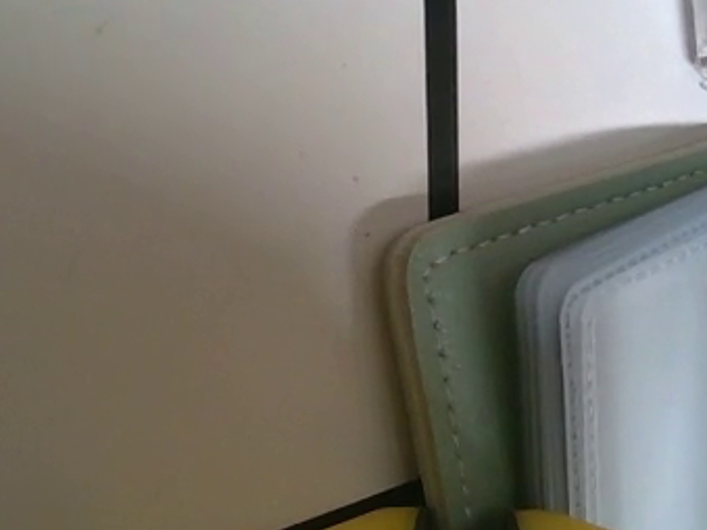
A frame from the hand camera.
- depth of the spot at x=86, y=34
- Roughly 66 millimeters from the viewpoint.
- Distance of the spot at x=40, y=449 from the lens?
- That's 72 millimeters.
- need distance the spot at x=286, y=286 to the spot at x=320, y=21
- Around 25 millimeters.
